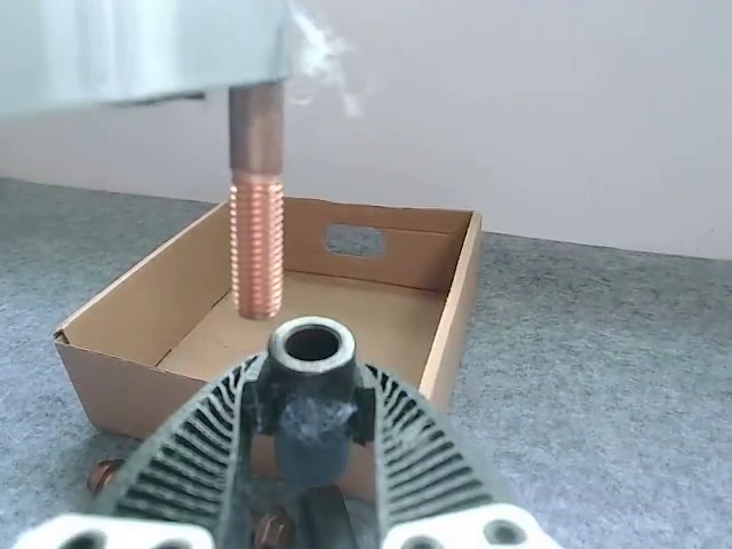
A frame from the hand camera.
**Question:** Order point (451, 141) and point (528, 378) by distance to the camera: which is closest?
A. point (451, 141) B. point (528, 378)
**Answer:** B

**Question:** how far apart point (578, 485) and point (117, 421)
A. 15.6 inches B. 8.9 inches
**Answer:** B

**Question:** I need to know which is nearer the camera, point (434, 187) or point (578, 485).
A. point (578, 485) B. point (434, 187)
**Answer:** A

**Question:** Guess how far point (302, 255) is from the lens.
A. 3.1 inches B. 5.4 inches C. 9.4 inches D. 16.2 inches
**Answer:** D

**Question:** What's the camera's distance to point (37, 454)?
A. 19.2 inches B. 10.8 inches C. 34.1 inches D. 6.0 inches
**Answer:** B

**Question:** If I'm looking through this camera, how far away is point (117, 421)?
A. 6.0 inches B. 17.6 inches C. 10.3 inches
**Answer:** C

